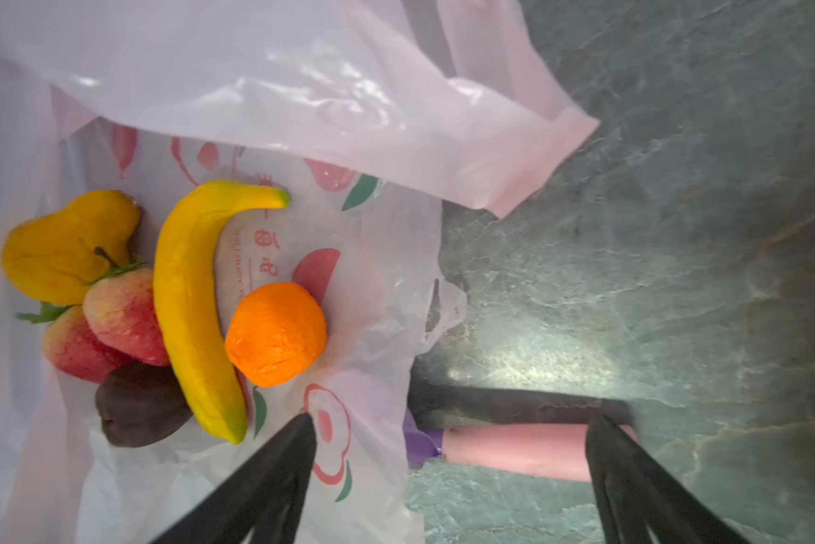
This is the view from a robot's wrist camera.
Question: The dark fruit at (136, 404), relative to the gripper: left side or right side? Format: JSON
Answer: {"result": "left"}

Question: How far ahead of the fingertips, in the direction they point, is the yellow banana? Give it in centimetres. Format: JSON
Answer: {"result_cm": 12.2}

Question: If you want to line up with the yellow banana, is it a left or a right move? Format: JSON
Answer: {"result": "left"}

Question: Estimate depth: the round orange fruit at (276, 334). Give it in centimetres. Format: JSON
Answer: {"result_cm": 19.6}

Question: what's the side-to-side gap from the fingers to the round orange fruit at (276, 334)
Give it in centimetres. Format: JSON Positive means right.
Answer: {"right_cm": -10.7}

Question: Need depth of the dark fruit at (136, 404) from the camera. Give it in centimetres. Format: JSON
Answer: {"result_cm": 22.6}

